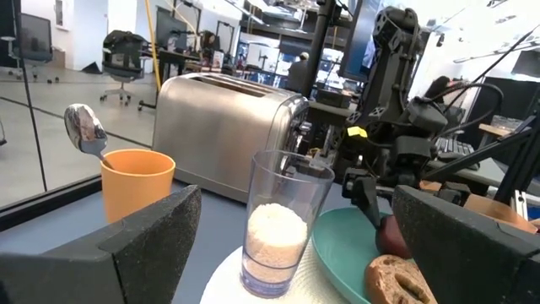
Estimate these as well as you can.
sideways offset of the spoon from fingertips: Left 203 mm
